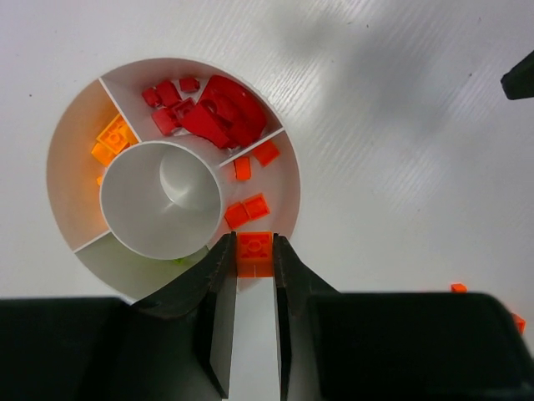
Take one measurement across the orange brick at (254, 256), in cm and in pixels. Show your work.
Real span ≈ 1.9 cm
Edges: (254, 232), (255, 276)
Apparent span = √((255 - 254)² + (276 - 232)²) = 44 px
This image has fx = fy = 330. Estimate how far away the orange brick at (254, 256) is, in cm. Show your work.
Distance = focal length · real span / apparent span = 330 · 1.9 / 44 = 14.2 cm
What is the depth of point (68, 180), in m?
0.203
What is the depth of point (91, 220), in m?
0.219
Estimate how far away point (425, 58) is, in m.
0.260
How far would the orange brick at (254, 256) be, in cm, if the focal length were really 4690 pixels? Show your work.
Distance = focal length · real span / apparent span = 4690 · 1.9 / 44 = 202.5 cm
